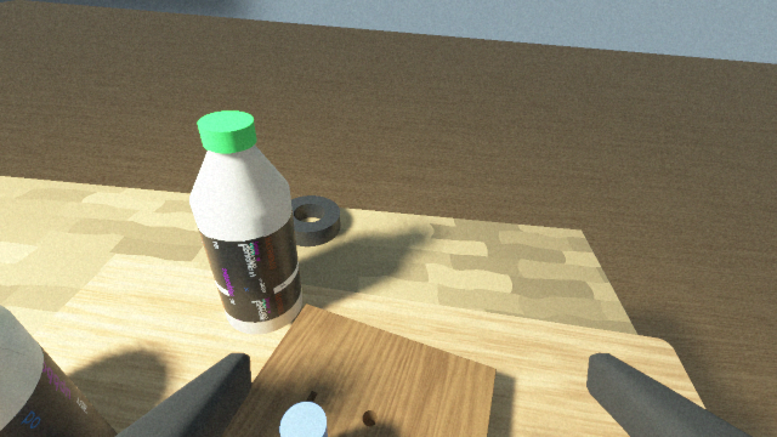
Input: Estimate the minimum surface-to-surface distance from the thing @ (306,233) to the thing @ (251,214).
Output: 0.044 m
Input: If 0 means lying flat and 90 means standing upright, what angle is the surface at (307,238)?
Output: 89°
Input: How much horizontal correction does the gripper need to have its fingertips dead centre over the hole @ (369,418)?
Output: 0.045 m
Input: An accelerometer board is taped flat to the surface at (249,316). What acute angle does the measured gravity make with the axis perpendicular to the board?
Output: 90°
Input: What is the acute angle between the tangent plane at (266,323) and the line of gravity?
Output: 0°
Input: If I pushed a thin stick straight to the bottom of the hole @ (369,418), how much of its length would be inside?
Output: 0.012 m
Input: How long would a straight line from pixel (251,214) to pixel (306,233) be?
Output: 0.139 m
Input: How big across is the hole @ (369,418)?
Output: 0.009 m
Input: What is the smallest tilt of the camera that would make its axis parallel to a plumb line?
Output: 52°
